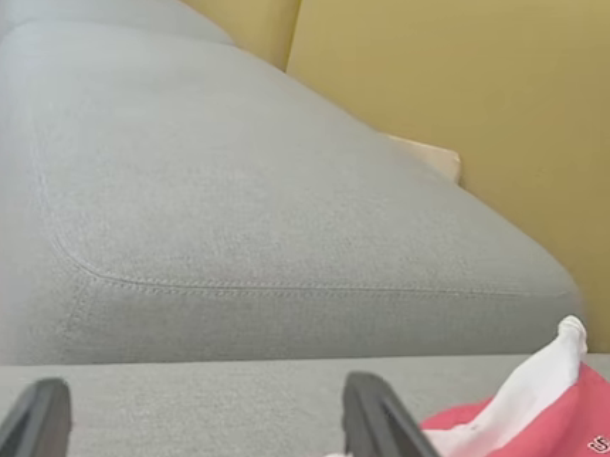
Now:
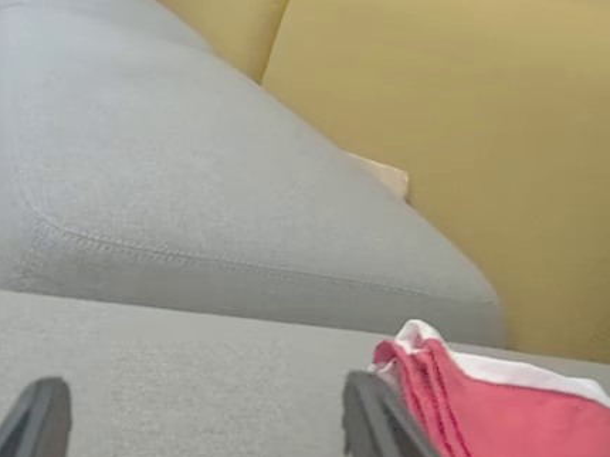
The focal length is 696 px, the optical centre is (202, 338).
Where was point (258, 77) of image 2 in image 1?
[283, 63]
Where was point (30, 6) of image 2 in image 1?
[43, 21]
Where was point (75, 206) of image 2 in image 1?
[115, 248]
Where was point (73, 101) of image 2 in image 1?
[98, 125]
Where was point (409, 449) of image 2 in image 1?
on the gripper
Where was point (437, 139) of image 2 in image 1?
[487, 114]
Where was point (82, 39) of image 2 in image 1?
[100, 51]
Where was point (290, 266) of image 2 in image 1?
[349, 283]
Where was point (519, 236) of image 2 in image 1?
[592, 214]
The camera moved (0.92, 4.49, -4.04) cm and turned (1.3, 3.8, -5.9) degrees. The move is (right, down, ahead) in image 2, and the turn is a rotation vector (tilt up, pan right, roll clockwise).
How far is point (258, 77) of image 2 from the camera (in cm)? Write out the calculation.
Match in image 1: (283, 63)
Lens distortion: small
Corrected for the turn = (283, 63) rotated by (-1.3, -3.8, 5.9) degrees = (263, 90)
Parallax in y = 90 − 77 = 13 px
Pixels from centre = 90 − 338 = -248 px
Depth = (focal length × move down − pixels from centre × move ahead) / parallax = (696 × 4.49 − (-248) × (-4.04)) / 13 = (3125.04 − 1001.92) / 13 = 2123.12 / 13 = 163.3 cm
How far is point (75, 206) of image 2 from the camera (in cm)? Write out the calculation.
Match in image 1: (115, 248)
Lens distortion: small
Corrected for the turn = (115, 248) rotated by (-1.3, -3.8, 5.9) degrees = (77, 252)
Parallax in y = 252 − 206 = 46 px
Pixels from centre = 252 − 338 = -86 px
Depth = (focal length × move down − pixels from centre × move ahead) / parallax = (696 × 4.49 − (-86) × (-4.04)) / 46 = (3125.04 − 347.44) / 46 = 2777.6 / 46 = 60.4 cm
